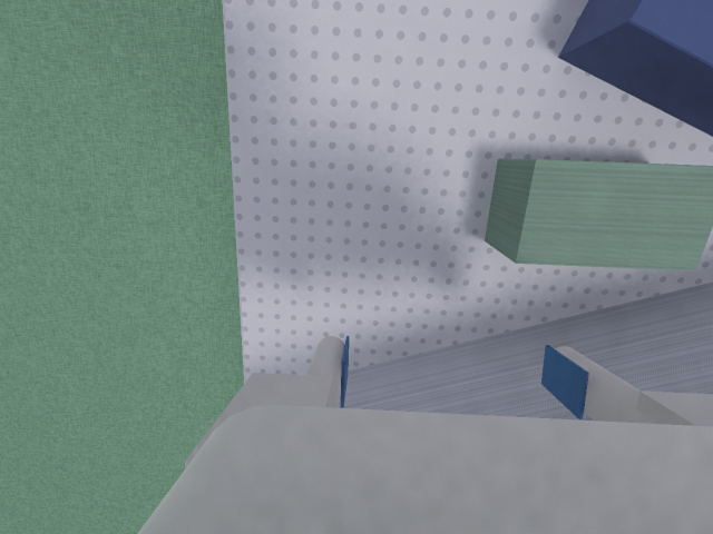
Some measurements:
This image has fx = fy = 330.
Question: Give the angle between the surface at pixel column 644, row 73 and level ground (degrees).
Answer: 90 degrees

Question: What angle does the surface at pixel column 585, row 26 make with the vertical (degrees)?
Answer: 0 degrees

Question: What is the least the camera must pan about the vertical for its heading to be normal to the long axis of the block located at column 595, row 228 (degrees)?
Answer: 2 degrees

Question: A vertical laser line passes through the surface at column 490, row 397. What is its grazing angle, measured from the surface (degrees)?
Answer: 0 degrees

